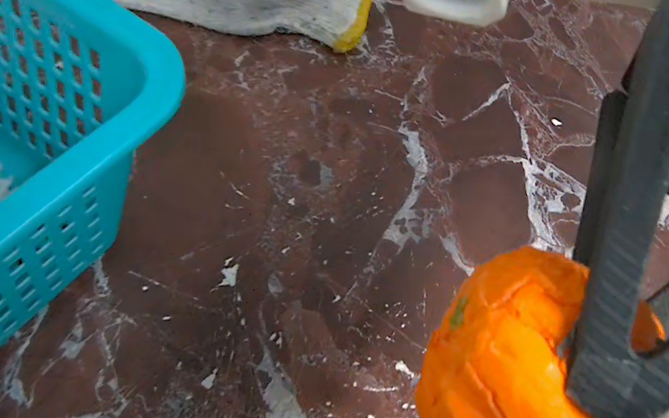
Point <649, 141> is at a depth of 9 cm.
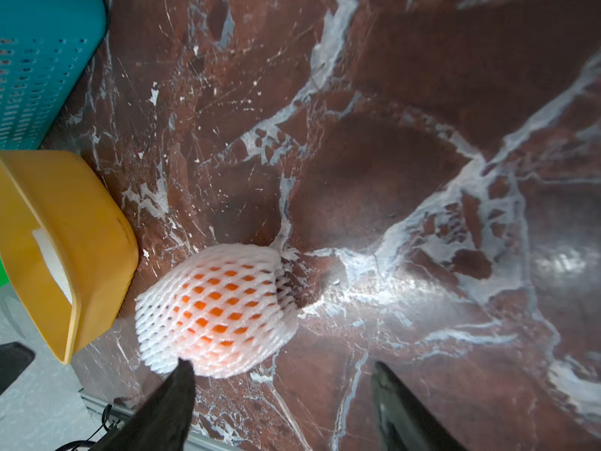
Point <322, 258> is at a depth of 15 cm.
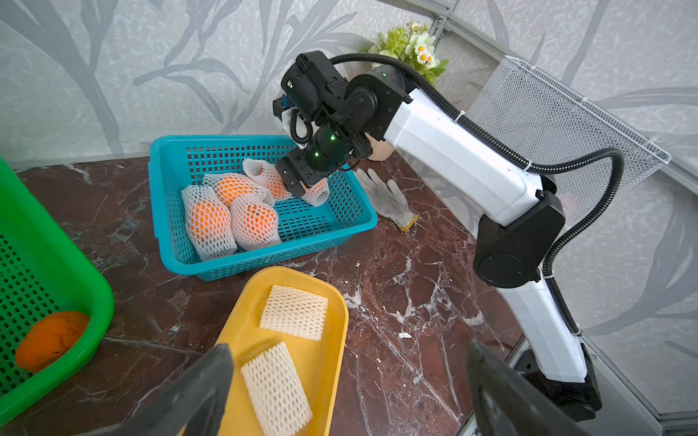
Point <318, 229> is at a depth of 55 cm.
